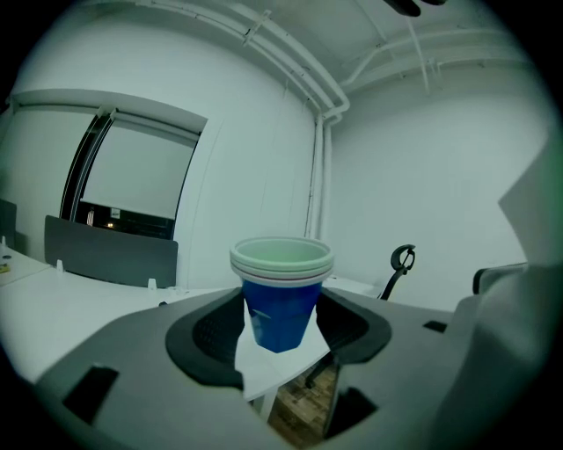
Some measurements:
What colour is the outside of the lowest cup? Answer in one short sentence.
The outside of the lowest cup is blue.

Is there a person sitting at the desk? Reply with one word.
No

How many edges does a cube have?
Twelve edges

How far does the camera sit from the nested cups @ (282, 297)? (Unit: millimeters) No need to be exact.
70 millimetres.

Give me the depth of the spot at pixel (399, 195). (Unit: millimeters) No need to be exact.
1009 millimetres.

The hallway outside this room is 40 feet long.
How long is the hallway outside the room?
40 feet

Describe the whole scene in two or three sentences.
A gripper with dark pads holds a stack of cups, with a blue one at the bottom and pale green inside the top one. Behind it is a room with white walls, white desks and a window with its shade mostly down. Pipes run along the ceiling and down the corner of the room.

